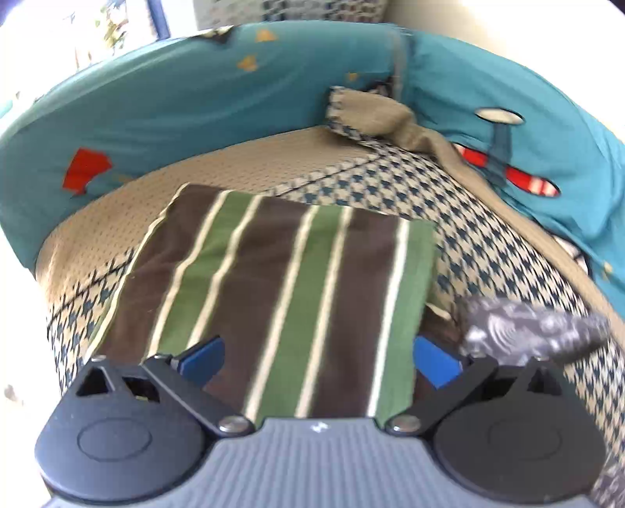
Is the houndstooth sofa seat located at (391, 188) in excess of 0.4 m from the lens? (yes/no) -> no
Is the spot at (230, 371) in excess of 0.4 m from the lens? (yes/no) -> no
Is the spot at (214, 148) in excess of 0.5 m from the lens? (yes/no) -> no
Is the spot at (195, 249) in excess of 0.4 m from the lens? (yes/no) -> no
Is the spot at (125, 395) in excess of 0.03 m from the lens? (yes/no) -> yes
Is the spot at (219, 286) in excess of 0.5 m from the lens? (yes/no) -> no
